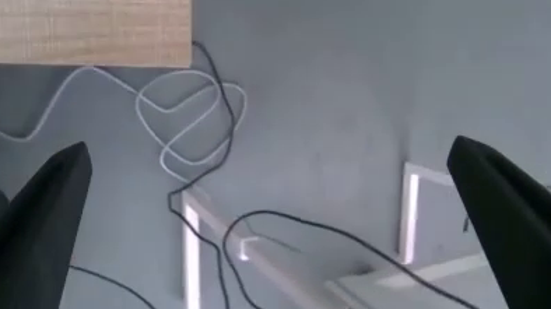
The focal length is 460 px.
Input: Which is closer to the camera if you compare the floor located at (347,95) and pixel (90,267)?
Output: pixel (90,267)
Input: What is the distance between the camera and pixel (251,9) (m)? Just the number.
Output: 1.16
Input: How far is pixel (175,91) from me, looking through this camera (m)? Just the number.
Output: 1.10
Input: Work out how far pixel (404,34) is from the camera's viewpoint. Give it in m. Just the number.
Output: 1.41
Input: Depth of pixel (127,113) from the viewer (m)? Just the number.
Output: 1.05
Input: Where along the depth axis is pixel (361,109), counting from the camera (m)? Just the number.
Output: 1.38
